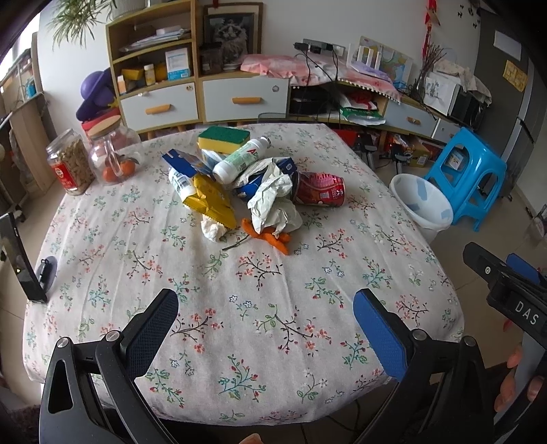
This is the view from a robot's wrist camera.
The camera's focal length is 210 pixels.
What's the depth to pixel x=251, y=348?
A) 193 mm
B) 1527 mm
C) 767 mm
D) 385 mm
A) 193 mm
need distance pixel x=170, y=90 to pixel x=331, y=225
A) 1278 mm
B) 860 mm
B) 860 mm
how far between pixel x=251, y=348 and pixel x=209, y=257
A) 213 mm
B) 128 mm
B) 128 mm
Tell me: pixel x=331, y=225 or pixel x=278, y=111, which is nearer the camera?
A) pixel x=278, y=111
B) pixel x=331, y=225
B) pixel x=331, y=225
Give the depth of pixel x=413, y=288 relative to the camera.
A) 238 mm
B) 1015 mm
C) 492 mm
A) 238 mm
is the camera less than 500 mm away from pixel x=209, y=257
A) No
B) Yes
B) Yes
Find the distance between pixel x=170, y=90 and the camera.
A) 673 mm
B) 1316 mm
A) 673 mm
